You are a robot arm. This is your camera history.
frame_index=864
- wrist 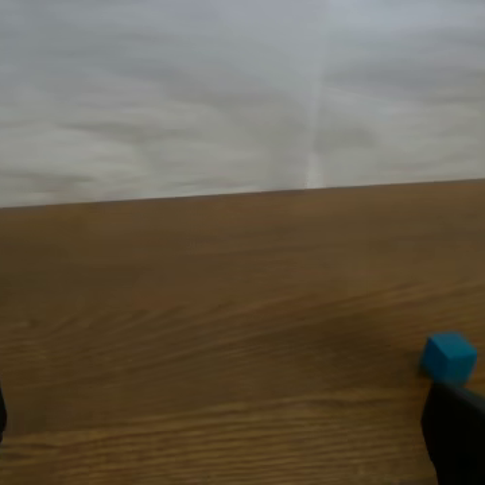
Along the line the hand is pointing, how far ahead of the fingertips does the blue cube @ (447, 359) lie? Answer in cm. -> 19.1 cm.
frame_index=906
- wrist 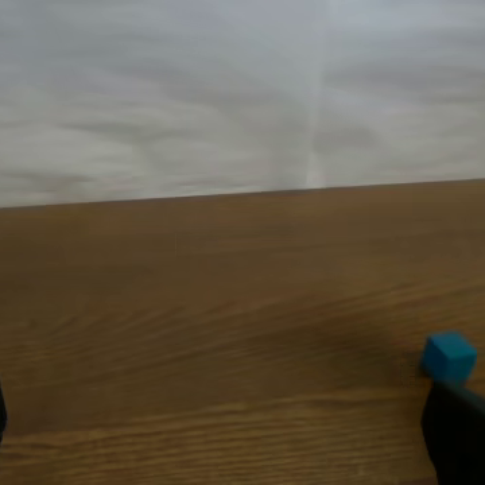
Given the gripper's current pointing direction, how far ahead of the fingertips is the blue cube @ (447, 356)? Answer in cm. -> I'd say 19.3 cm.
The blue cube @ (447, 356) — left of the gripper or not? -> No.
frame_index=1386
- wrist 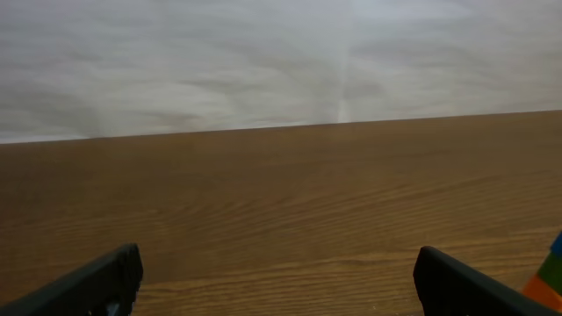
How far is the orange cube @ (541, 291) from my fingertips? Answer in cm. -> My estimate: 25.3 cm.
